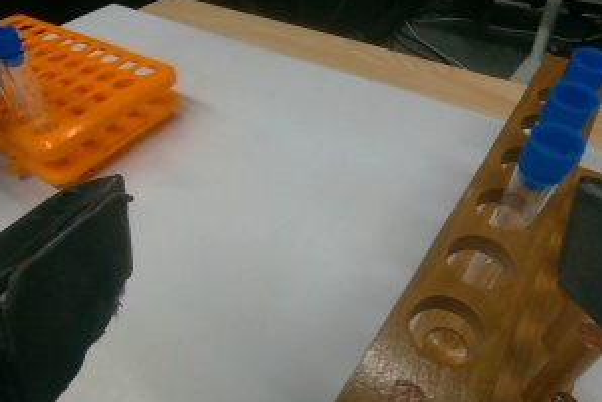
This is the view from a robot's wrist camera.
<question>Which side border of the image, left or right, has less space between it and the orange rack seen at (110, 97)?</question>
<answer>Left.</answer>
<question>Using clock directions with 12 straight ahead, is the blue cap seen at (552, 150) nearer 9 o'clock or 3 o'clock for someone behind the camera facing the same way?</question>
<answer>3 o'clock.</answer>
